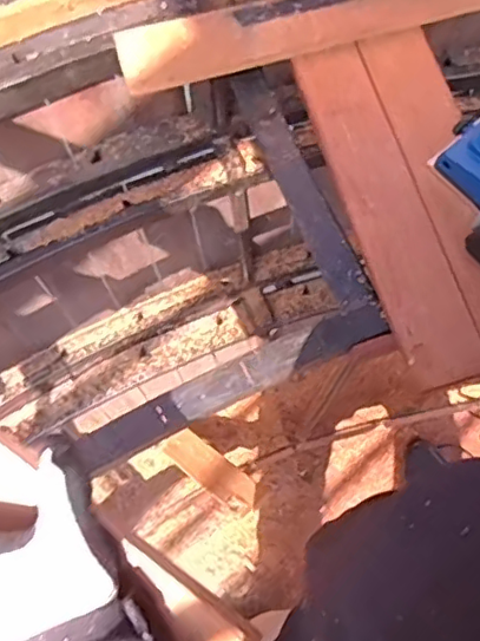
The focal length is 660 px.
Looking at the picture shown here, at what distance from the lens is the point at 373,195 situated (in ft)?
1.850

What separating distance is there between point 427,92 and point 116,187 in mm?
423

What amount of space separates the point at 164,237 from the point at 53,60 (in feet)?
1.457

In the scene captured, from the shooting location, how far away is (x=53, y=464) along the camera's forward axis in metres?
0.356

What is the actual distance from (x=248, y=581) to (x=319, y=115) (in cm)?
94.1

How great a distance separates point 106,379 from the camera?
3.630ft

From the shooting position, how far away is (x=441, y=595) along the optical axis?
271mm

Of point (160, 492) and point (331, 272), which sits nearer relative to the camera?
point (331, 272)

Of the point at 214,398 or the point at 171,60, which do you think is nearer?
the point at 214,398

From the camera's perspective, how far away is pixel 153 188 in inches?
33.47

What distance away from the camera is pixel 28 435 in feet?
3.549

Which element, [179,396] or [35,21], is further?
[35,21]

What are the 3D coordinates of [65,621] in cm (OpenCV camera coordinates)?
(-8.6, 14.9, 33.6)

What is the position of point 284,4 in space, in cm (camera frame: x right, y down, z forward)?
(4.3, -29.8, 61.5)

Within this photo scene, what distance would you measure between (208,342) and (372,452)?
0.428 meters

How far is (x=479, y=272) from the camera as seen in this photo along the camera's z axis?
0.534 meters

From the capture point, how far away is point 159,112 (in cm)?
82.3

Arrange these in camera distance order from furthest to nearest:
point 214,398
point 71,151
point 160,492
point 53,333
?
point 160,492, point 53,333, point 71,151, point 214,398

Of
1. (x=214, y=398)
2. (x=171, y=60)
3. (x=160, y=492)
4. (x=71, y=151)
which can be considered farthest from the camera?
(x=160, y=492)

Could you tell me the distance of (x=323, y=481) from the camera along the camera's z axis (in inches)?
50.76

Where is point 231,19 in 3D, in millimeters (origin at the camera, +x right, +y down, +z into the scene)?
(-7, -277, 604)

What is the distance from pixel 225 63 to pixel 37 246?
364 mm

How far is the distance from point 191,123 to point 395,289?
16.19 inches
